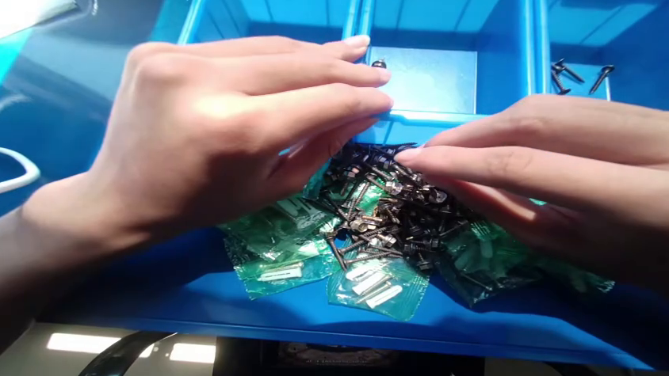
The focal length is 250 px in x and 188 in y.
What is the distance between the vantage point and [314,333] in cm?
14.7

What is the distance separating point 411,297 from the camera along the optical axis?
5.72 inches

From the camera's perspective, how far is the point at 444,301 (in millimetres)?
144

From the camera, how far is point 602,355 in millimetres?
131

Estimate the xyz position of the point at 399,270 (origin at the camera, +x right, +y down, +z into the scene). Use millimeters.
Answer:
(41, 70, 150)

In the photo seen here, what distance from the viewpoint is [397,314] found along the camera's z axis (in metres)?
0.143

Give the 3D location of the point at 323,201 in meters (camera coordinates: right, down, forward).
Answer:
(-0.007, 0.012, 0.155)

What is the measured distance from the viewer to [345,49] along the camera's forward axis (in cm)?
13.2

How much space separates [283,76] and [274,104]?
2.0 cm

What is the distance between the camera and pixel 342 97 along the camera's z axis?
0.093 metres

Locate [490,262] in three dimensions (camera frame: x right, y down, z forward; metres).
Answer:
(0.097, 0.061, 0.145)

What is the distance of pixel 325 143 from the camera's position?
0.120 m

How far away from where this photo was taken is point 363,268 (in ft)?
0.495
